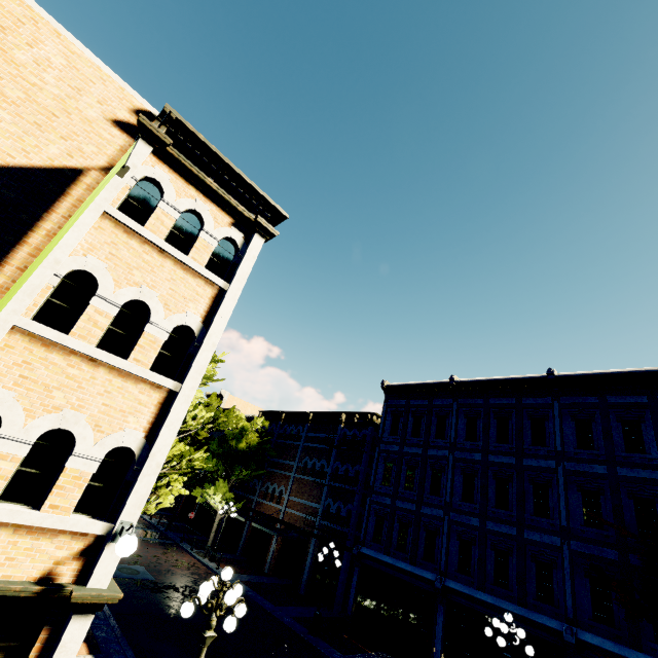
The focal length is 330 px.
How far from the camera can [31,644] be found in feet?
15.6

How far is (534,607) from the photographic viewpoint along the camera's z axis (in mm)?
12977

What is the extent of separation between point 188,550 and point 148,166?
26216 millimetres

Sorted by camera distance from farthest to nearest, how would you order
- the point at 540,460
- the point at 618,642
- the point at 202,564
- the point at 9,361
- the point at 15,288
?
the point at 202,564, the point at 540,460, the point at 618,642, the point at 9,361, the point at 15,288

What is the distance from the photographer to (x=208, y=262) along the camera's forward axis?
7.72m

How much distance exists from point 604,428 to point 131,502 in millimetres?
17417

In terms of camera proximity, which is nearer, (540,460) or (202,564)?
(540,460)

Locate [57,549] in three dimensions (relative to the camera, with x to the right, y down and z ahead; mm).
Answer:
(-4133, 3352, 5000)

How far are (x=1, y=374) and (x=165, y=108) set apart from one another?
5.93m

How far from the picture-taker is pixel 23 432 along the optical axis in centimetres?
494

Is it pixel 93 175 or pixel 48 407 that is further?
pixel 93 175

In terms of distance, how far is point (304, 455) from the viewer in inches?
1069

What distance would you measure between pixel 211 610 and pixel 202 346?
5.35 metres

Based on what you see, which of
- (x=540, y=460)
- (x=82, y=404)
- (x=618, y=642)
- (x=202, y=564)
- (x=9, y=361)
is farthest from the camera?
(x=202, y=564)

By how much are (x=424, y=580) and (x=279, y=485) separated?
1466 cm

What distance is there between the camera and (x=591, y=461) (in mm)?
13836

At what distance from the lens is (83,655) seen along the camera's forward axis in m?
9.34

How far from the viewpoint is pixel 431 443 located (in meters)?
19.2

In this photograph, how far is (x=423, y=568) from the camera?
1634cm

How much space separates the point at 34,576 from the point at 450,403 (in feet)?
61.2

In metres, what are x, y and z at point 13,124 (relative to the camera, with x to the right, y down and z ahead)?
(-5.19, -3.36, 5.41)

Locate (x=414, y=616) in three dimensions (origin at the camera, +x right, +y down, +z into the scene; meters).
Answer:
(4.06, 13.59, 15.55)

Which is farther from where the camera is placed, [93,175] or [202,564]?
[202,564]
